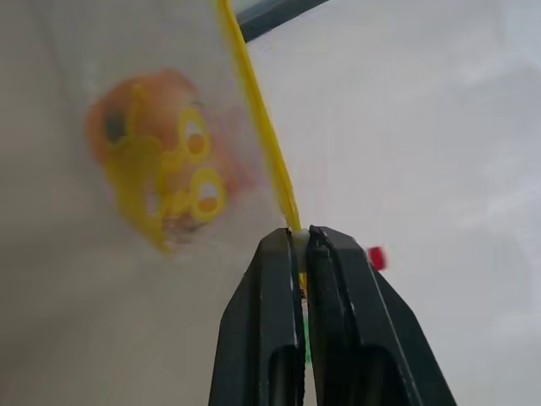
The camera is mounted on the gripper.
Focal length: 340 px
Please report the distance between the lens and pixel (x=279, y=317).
Somewhere near 6.2 centimetres.
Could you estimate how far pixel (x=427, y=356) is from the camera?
5.9 centimetres from the camera.
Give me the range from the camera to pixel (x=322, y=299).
I'd say 6.8 centimetres.
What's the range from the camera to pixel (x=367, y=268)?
Depth: 7.2 centimetres.
